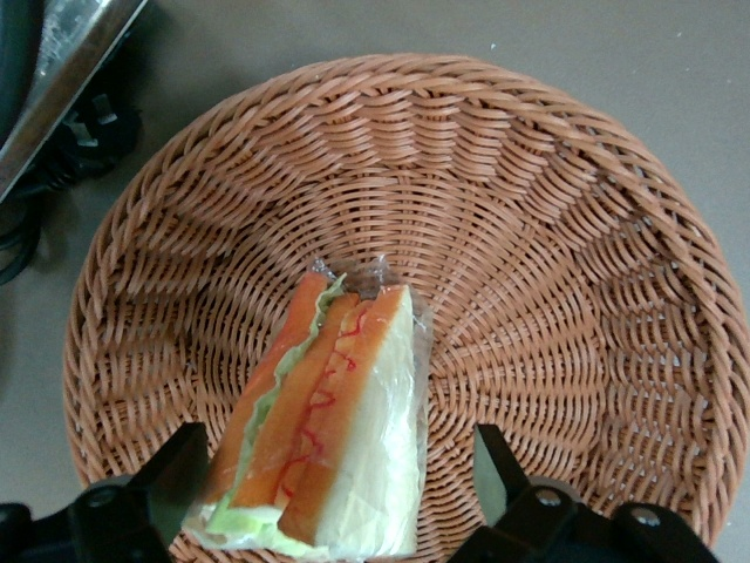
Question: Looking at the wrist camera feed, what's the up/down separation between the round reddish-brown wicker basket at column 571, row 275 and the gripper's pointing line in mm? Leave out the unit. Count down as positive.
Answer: -48

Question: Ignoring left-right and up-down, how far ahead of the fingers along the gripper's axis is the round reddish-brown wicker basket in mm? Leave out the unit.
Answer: 67

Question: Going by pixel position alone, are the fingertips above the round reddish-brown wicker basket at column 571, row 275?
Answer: no

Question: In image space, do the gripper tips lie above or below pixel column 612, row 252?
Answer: below

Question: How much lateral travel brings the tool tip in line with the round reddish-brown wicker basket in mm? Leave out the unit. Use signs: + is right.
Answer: 107

